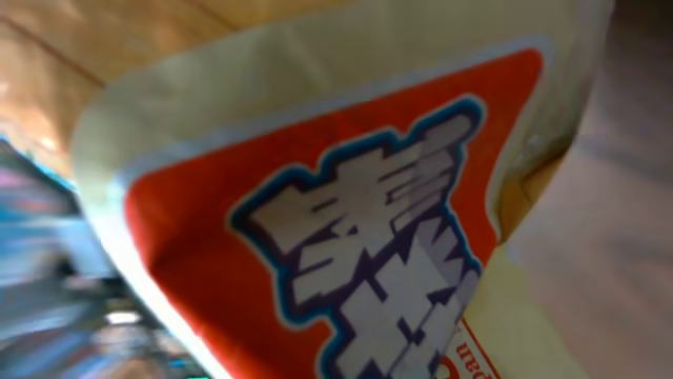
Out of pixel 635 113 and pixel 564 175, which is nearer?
pixel 635 113

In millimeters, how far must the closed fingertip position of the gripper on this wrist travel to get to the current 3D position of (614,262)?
190

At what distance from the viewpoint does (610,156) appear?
0.169 m

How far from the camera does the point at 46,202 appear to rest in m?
0.318

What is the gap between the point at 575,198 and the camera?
189 millimetres

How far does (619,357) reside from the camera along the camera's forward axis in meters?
0.221

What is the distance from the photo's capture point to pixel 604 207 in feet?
0.600

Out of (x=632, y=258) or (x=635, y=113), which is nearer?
(x=635, y=113)

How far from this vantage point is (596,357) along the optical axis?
0.231m

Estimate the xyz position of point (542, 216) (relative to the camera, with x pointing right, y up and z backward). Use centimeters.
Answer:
(12.7, -1.7, -20.6)

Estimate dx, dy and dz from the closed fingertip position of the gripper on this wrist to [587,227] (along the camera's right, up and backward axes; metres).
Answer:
(0.145, 0.012, -0.098)

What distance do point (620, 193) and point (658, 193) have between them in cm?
1.4

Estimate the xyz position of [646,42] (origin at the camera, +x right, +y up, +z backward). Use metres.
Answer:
(0.131, 0.061, -0.142)

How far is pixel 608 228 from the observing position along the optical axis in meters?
0.187

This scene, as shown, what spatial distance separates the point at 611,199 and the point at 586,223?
0.020 m

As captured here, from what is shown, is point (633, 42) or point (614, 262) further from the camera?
point (614, 262)

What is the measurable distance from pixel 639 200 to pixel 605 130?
1.65 inches

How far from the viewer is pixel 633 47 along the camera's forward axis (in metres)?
0.145

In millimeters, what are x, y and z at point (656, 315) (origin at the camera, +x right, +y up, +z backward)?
(185, -73, -194)

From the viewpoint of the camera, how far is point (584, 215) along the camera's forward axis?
19.1 centimetres

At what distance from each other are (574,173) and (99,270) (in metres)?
0.495

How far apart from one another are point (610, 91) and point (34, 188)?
0.428 metres

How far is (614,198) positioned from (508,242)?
0.221 ft
